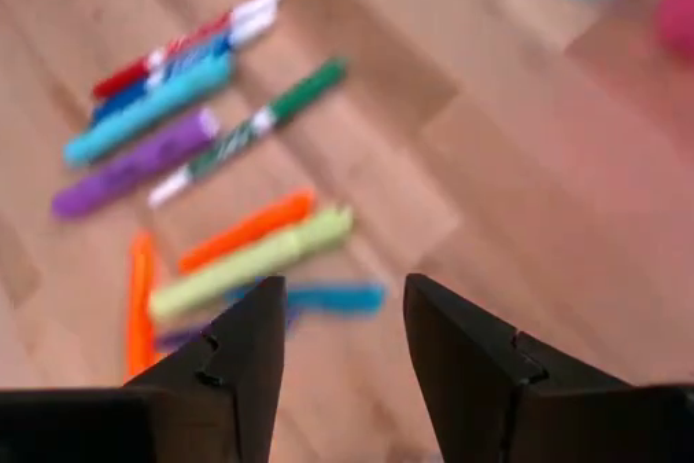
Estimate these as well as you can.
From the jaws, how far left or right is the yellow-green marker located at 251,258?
Left 39 millimeters.
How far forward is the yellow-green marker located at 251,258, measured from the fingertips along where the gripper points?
114 millimeters.
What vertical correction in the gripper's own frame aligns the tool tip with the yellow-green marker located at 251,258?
Down 46 millimeters.
